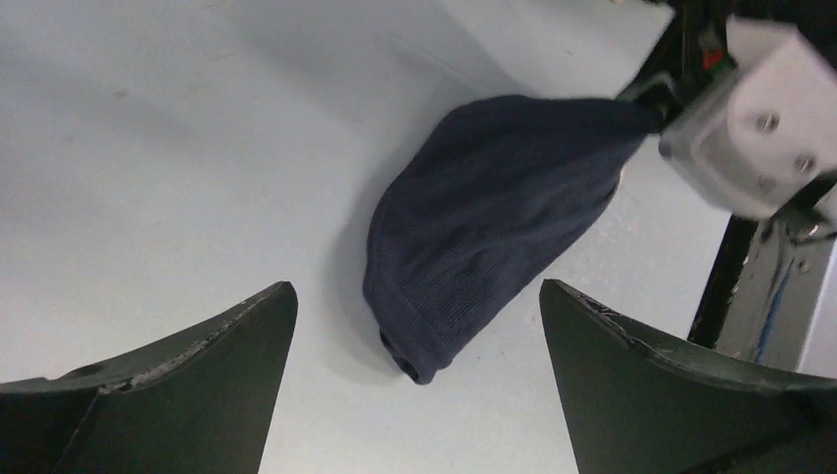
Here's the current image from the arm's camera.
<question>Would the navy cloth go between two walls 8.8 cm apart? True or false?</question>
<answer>False</answer>
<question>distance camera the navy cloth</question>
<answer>27.5 cm</answer>
